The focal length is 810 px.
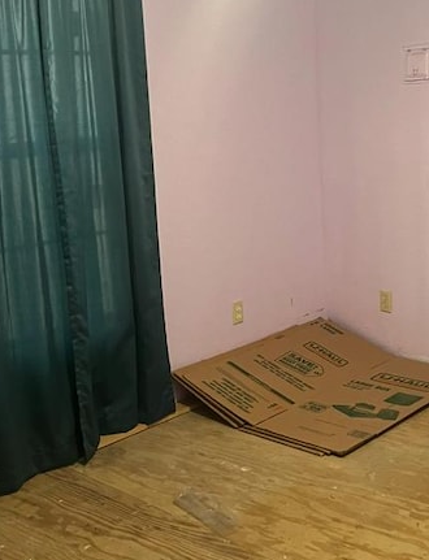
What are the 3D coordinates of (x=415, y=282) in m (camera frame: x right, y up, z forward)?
(1.00, -0.01, 3.97)

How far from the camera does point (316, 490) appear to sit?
2.93 meters

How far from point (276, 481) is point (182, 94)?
1.72 meters

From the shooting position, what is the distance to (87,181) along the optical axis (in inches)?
127

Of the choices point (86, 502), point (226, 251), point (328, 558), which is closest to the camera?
point (328, 558)

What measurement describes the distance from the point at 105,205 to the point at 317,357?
1392 mm

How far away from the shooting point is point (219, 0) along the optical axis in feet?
12.1

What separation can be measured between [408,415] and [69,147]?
178cm

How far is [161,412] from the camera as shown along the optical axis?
363 cm

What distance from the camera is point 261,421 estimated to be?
3.52m

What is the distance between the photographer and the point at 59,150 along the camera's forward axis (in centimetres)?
310

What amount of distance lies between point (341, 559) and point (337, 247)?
2.08 metres

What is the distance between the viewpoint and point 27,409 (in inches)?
126

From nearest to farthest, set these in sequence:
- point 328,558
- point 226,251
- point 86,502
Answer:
1. point 328,558
2. point 86,502
3. point 226,251

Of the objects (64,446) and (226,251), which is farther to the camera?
(226,251)

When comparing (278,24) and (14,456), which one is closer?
(14,456)

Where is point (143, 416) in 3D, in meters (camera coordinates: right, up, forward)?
(-0.30, -0.58, 3.58)

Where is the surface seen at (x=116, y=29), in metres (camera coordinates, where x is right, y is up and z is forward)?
(-0.39, 1.01, 3.22)

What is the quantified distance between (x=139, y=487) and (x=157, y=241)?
3.42 ft

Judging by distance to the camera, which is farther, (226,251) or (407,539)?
(226,251)

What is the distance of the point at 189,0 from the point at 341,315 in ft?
6.01

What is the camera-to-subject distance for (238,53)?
3813 mm

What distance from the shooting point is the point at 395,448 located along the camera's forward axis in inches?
125
